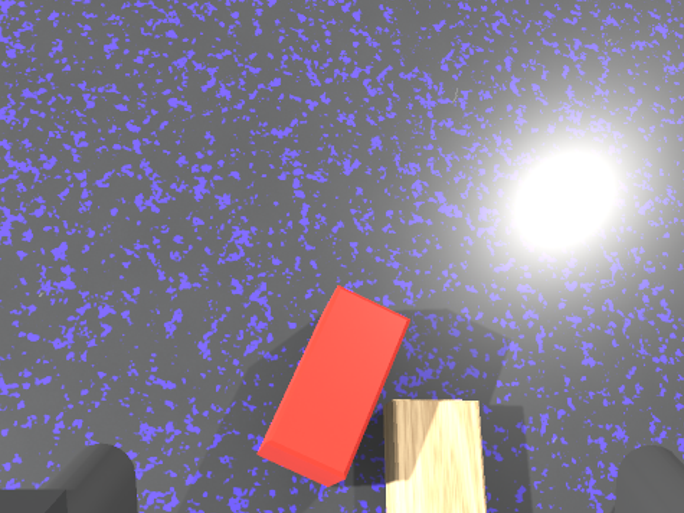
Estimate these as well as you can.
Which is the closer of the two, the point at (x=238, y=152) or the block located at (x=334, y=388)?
The block located at (x=334, y=388)
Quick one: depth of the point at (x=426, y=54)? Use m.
0.321 m
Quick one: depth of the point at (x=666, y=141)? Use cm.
32.9 cm
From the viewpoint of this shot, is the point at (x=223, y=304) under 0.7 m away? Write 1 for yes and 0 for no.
1
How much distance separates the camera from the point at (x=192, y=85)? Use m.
0.295 m
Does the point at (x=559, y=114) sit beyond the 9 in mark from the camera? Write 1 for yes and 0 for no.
1
